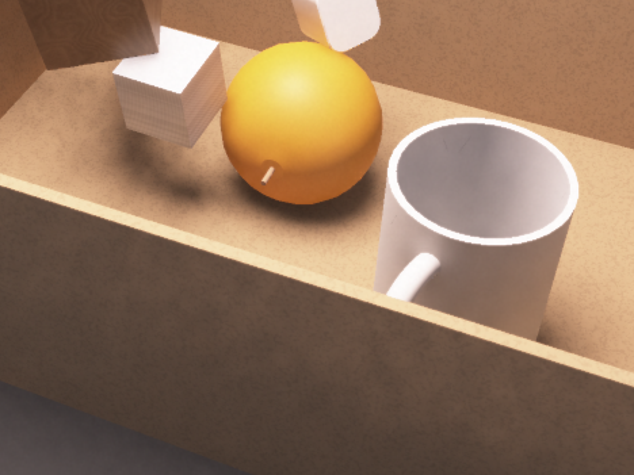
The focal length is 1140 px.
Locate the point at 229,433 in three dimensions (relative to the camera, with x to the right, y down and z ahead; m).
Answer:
(-0.033, 0.075, 0.432)

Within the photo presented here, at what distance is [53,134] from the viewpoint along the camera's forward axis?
1.906ft

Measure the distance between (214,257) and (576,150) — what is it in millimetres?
282

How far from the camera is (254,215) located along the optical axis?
545 mm

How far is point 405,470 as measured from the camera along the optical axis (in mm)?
405

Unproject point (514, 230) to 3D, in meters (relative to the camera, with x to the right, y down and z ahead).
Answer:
(0.083, -0.003, 0.488)

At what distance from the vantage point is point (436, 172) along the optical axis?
47.5 centimetres

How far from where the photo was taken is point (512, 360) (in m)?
0.346

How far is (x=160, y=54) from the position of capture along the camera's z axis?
492 mm

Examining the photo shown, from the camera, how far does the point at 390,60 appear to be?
24.02 inches

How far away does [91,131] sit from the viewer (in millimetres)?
584
